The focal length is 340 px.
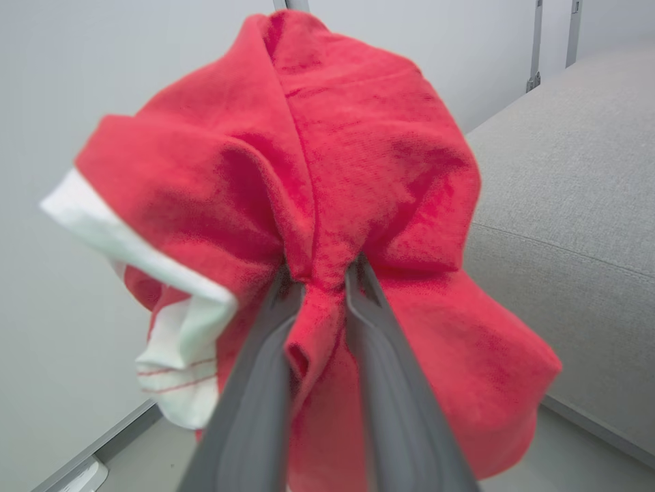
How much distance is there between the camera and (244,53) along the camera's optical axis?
9.6 centimetres

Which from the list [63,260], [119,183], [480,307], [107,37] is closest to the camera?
[119,183]

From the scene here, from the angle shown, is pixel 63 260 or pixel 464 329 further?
pixel 63 260

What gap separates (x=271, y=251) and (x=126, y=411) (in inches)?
29.01

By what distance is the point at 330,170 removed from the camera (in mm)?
87

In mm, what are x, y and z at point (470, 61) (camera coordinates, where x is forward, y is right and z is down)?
(1008, 451, -582)

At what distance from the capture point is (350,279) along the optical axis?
83mm

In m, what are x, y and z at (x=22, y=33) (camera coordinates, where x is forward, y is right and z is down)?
(0.386, -0.381, -0.264)

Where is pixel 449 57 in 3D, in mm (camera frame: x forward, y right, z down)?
(937, 356, -550)

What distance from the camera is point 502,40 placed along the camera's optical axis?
42.92 inches

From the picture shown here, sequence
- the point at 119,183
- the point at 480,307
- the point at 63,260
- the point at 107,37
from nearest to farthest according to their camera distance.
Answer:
the point at 119,183 → the point at 480,307 → the point at 107,37 → the point at 63,260

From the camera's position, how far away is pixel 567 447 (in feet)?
1.57

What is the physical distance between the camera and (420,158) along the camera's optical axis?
0.09 metres

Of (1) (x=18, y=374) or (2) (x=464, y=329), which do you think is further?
(1) (x=18, y=374)

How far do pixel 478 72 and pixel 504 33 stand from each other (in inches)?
7.41

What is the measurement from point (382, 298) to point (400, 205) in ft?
0.09

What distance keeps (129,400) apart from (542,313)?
2.344 feet

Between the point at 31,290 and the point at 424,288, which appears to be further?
the point at 31,290

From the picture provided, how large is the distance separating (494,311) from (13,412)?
28.76 inches

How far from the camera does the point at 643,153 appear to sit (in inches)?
15.48

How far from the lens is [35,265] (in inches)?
18.73

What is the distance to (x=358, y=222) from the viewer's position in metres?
0.09
